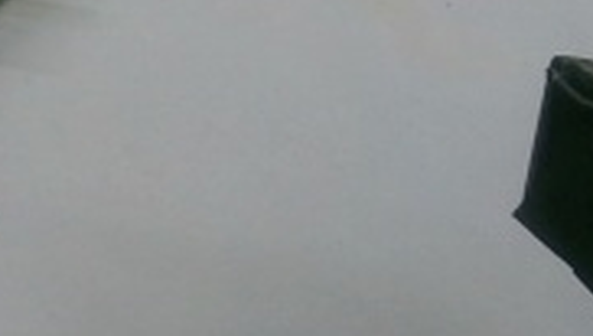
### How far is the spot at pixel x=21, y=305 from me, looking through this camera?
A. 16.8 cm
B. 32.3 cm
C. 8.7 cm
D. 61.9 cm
A. 16.8 cm

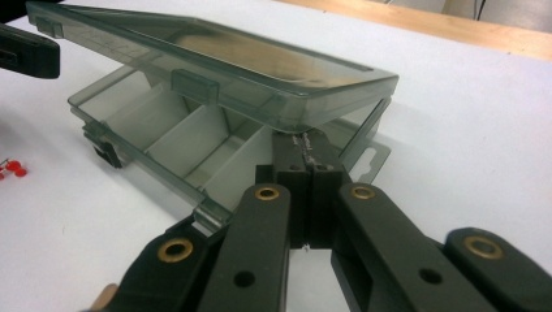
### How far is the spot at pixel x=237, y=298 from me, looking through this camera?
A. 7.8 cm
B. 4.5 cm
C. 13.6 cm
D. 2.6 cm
B. 4.5 cm

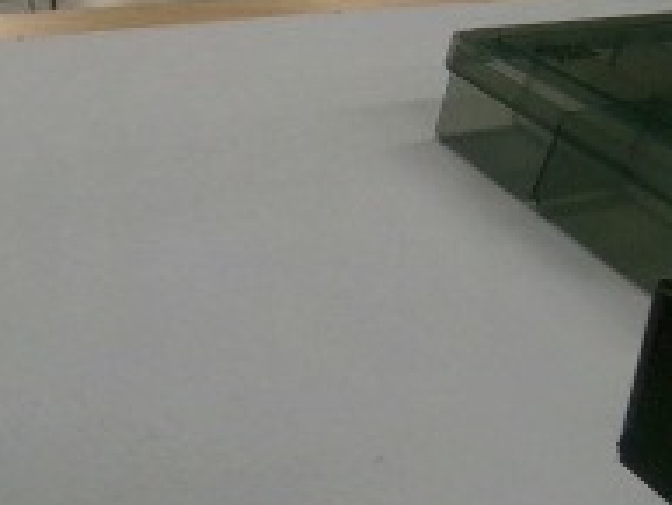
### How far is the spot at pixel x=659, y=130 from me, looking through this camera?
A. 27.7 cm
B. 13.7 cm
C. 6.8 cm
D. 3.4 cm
A. 27.7 cm

